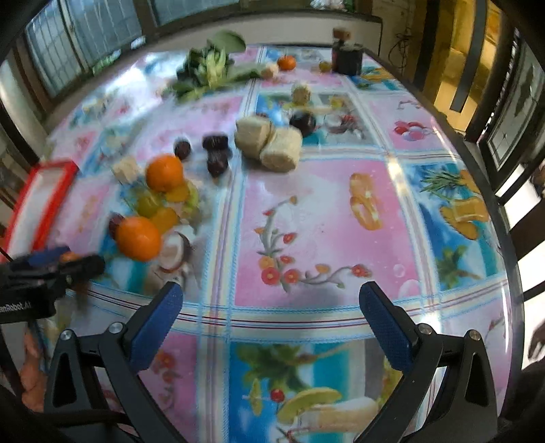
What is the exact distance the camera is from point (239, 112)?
0.707 feet

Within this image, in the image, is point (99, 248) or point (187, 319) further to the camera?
point (99, 248)

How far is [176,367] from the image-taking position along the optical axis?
3.86 inches

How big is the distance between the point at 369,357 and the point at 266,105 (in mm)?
257

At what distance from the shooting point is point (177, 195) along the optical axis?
16.3cm

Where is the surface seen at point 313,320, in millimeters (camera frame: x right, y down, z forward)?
(25, 54, 108)

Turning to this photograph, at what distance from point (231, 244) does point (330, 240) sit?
6.5 cm

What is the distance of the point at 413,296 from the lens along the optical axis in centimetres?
10.4

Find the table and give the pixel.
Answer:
(324,211)

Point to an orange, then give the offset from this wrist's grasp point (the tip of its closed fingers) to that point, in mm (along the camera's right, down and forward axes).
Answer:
(138, 239), offset (-85, -27, -14)

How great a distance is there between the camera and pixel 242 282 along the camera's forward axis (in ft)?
0.404

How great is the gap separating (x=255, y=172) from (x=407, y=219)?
0.124 metres

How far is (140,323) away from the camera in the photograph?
0.064 meters

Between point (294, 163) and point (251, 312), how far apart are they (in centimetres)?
10.4

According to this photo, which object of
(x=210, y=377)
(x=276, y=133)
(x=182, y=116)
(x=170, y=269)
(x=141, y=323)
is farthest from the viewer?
(x=182, y=116)

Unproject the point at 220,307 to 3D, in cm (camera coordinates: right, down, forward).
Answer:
(-2.9, 4.9, 11.7)

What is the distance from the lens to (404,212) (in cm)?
13.3

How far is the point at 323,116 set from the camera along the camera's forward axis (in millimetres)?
198

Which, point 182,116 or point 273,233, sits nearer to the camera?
point 273,233
